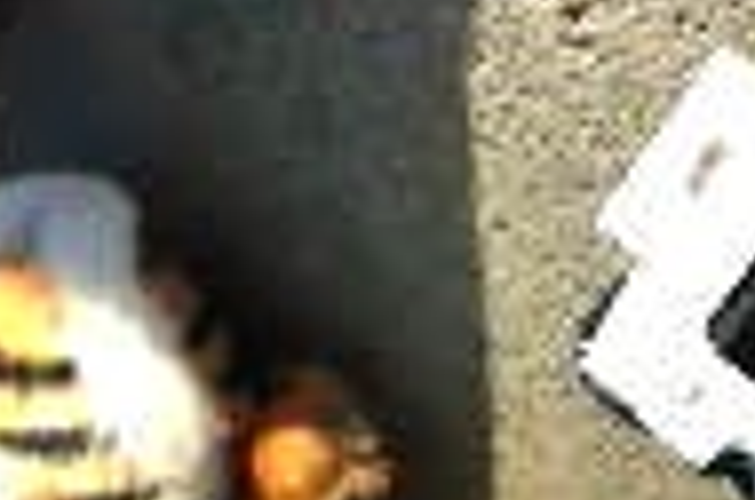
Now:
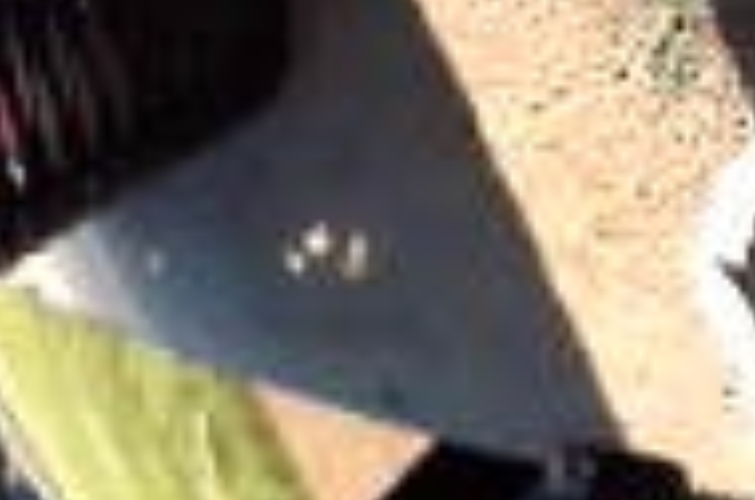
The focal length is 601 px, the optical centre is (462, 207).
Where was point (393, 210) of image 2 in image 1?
hidden
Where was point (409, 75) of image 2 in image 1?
hidden
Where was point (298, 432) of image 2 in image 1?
out of view
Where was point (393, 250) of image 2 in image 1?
out of view
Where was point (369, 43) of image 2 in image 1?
out of view
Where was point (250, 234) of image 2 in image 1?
out of view
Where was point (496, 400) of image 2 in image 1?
out of view
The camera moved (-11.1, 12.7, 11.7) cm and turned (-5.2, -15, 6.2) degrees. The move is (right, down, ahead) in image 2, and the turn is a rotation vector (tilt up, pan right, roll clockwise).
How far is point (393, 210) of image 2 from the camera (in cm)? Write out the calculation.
Match in image 1: hidden, so can't triangulate
Estimated depth ≈ 17.6 cm
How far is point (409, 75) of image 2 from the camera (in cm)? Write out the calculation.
Match in image 1: hidden, so can't triangulate
Estimated depth ≈ 15.0 cm
